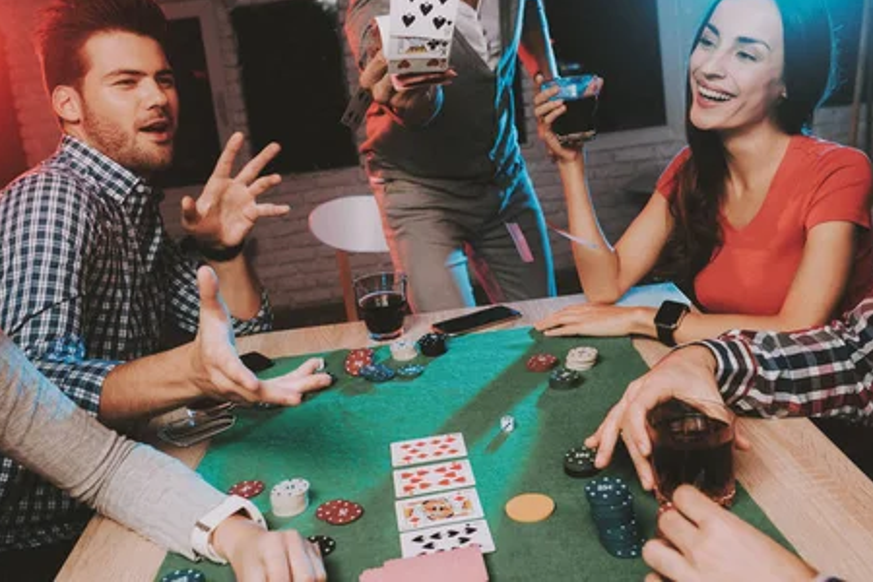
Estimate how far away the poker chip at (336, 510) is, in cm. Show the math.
Edges: (315, 512), (363, 512)
True size: about 6.7 cm
Size in pixels = 363 - 315 = 48 px
Focal length: about 870 px
Depth = focal length * true size / size in pixels = 870 * 6.7 / 48 = 121.4 cm
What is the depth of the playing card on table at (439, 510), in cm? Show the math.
Edges: (396, 517), (480, 502)
True size: about 11.8 cm
Size in pixels = sqrt((480 - 396)^2 + (517 - 502)^2) = 85 px
Depth = focal length * true size / size in pixels = 870 * 11.8 / 85 = 120.8 cm
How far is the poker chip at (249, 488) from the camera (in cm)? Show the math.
Edges: (227, 491), (265, 487)
True size: about 5.6 cm
Size in pixels = sqrt((265 - 227)^2 + (491 - 487)^2) = 38 px
Depth = focal length * true size / size in pixels = 870 * 5.6 / 38 = 128.2 cm
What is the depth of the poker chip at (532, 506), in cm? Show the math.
Edges: (504, 507), (555, 507)
True size: about 7.0 cm
Size in pixels = 555 - 504 = 51 px
Depth = focal length * true size / size in pixels = 870 * 7.0 / 51 = 119.4 cm
